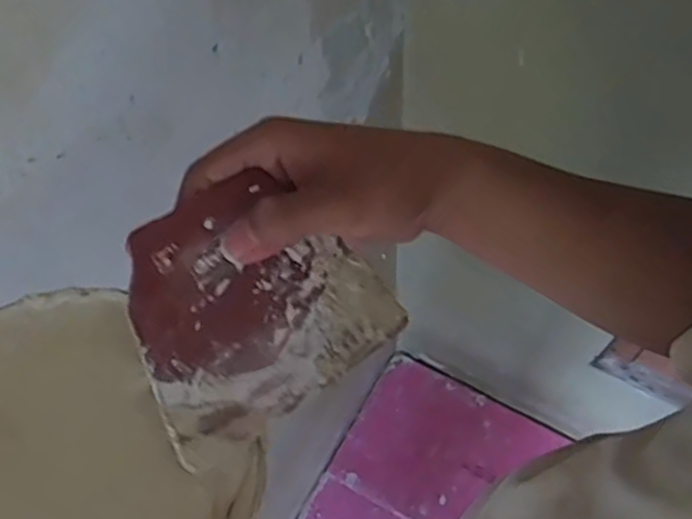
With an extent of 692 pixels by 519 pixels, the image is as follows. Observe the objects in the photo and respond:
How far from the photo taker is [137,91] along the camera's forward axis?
414 mm

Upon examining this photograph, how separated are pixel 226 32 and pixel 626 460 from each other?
346 mm

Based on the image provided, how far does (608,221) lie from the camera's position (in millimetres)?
408

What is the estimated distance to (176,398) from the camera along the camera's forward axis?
31.0 centimetres

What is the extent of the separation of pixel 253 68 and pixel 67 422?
29.7 cm

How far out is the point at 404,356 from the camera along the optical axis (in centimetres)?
156.8

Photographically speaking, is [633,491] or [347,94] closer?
[633,491]

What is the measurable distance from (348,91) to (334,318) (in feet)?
1.304

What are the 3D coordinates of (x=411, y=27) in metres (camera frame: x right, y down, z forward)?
(0.067, -0.240, 0.745)

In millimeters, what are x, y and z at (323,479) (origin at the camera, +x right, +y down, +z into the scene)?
(-45, 438, 1448)

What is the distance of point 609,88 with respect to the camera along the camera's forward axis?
0.730m

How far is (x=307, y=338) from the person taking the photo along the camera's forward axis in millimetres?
339

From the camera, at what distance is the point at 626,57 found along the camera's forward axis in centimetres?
69.3

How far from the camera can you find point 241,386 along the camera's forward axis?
12.70 inches

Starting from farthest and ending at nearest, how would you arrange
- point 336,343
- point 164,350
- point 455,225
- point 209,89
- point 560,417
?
point 560,417 → point 209,89 → point 455,225 → point 336,343 → point 164,350

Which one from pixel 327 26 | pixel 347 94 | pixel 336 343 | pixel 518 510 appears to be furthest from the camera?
pixel 347 94

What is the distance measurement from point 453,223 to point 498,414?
3.935ft

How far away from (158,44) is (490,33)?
0.408 meters

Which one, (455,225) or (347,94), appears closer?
(455,225)

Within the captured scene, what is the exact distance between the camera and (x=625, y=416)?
1.359 m

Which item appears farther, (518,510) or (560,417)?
(560,417)

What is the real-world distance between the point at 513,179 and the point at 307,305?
135 mm

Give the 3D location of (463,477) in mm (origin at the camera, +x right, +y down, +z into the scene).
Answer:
(235, 438, 1459)
